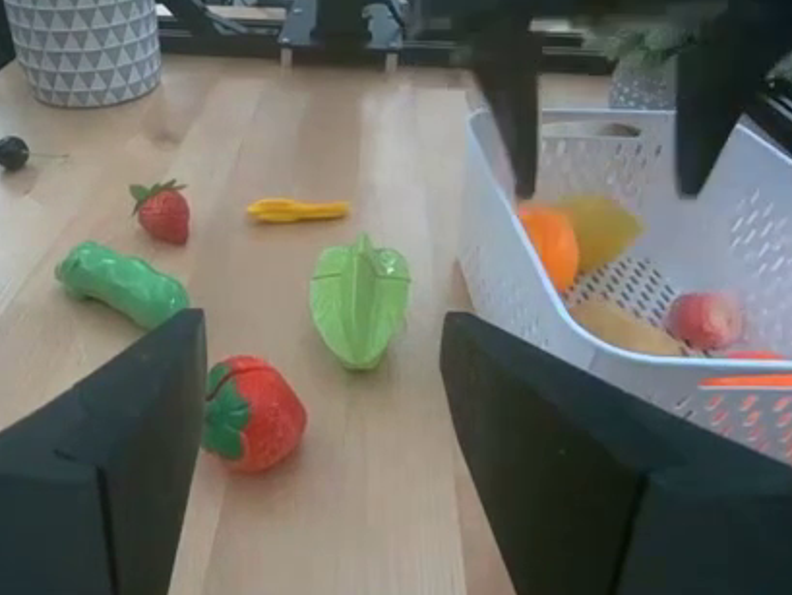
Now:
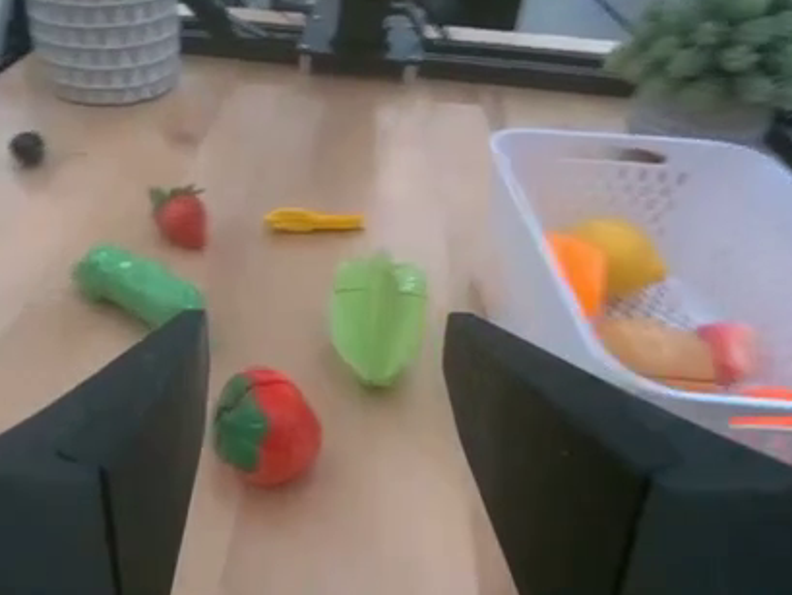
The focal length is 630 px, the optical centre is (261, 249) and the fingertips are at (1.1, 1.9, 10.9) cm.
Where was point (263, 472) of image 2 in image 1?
[247, 459]
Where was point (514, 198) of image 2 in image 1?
[488, 176]
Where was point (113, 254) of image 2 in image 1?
[95, 252]
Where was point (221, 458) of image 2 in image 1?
[205, 447]
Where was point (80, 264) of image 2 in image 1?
[63, 263]
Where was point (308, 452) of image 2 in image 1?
[293, 438]
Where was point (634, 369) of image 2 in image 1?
[609, 338]
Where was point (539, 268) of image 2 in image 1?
[514, 243]
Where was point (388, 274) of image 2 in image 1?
[370, 259]
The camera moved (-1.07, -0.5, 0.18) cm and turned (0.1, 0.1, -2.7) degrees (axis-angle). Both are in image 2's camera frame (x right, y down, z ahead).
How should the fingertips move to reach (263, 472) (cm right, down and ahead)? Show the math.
In image 1: (247, 459)
Lens distortion: small
With the camera's turn undone = (247, 459) rotated by (-0.1, -0.1, 2.7) degrees = (236, 459)
Parallax in x = 236 − 263 = -27 px
Pixels from centre = 236 − 261 = -25 px
Depth = (focal length × move right − pixels from centre × move ahead) / parallax = (630 × (-1.07) − (-25) × 0.18) / (-27) = (-674.1 − (-4.5)) / (-27) = -669.6 / (-27) = 24.8 cm
Right of the camera = (x − centre x) × depth / focal length = (263 − 261) × 24.8 / 630 = 0.1 cm
Down from the camera = (y − centre y) × depth / focal length = (472 − 249) × 24.8 / 630 = 8.8 cm
From the fingertips = (right, down, depth) − fingertips = (0.1, 8.8, 24.8) − (1.1, 1.9, 10.9) = (-1.0, 6.9, 13.9) cm
Between the fingers? no
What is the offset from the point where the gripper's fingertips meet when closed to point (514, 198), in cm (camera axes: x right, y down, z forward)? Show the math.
In image 1: (488, 176)
Lens distortion: small
With the camera's turn undone = (488, 176) rotated by (-0.1, -0.1, 2.7) degrees = (490, 188)
Parallax in x = 490 − 514 = -24 px
Pixels from centre = 490 − 261 = 229 px
Depth = (focal length × move right − pixels from centre × move ahead) / parallax = (630 × (-1.07) − 229 × 0.18) / (-24) = (-674.1 − 41.22) / (-24) = -715.32 / (-24) = 29.8 cm
Right of the camera = (x − centre x) × depth / focal length = (514 − 261) × 29.8 / 630 = 12.0 cm
Down from the camera = (y − centre y) × depth / focal length = (198 − 249) × 29.8 / 630 = -2.4 cm
From the fingertips = (right, down, depth) − fingertips = (12.0, -2.4, 29.8) − (1.1, 1.9, 10.9) = (10.9, -4.3, 18.9) cm
Between the fingers? no
